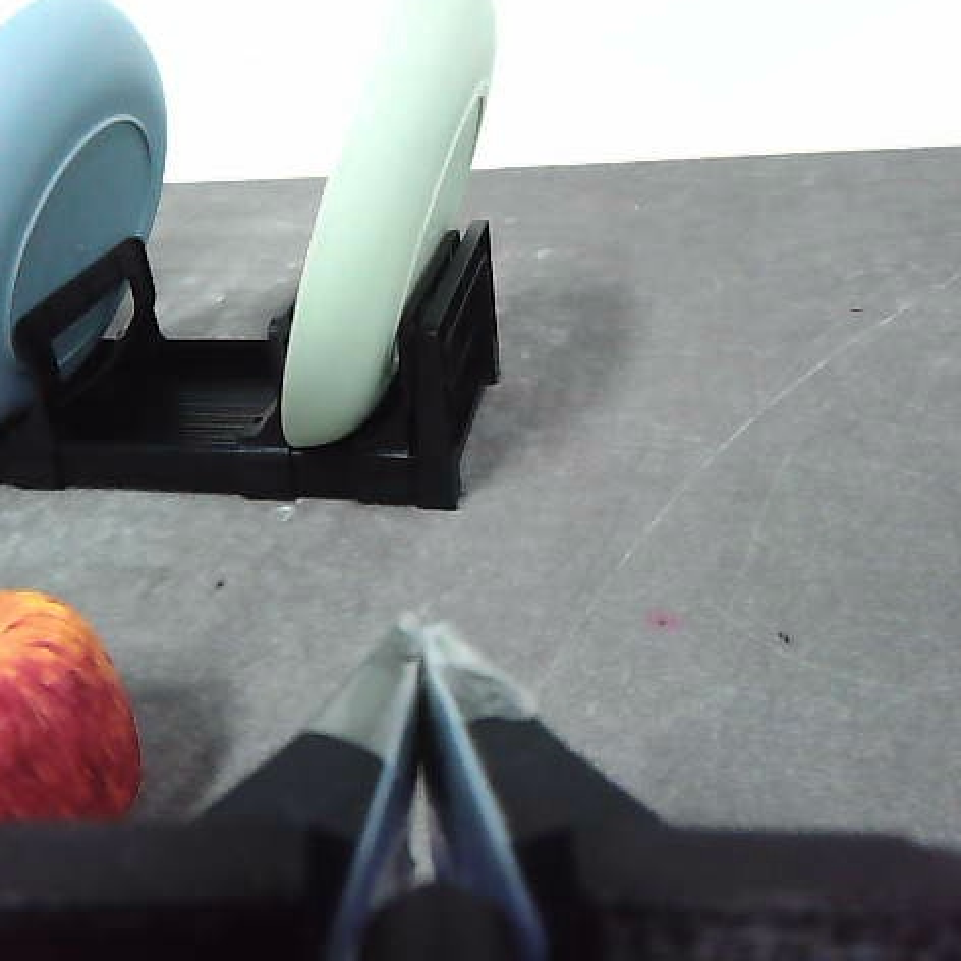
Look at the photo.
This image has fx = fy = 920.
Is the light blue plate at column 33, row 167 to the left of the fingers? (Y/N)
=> Y
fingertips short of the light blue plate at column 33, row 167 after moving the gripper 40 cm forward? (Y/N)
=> N
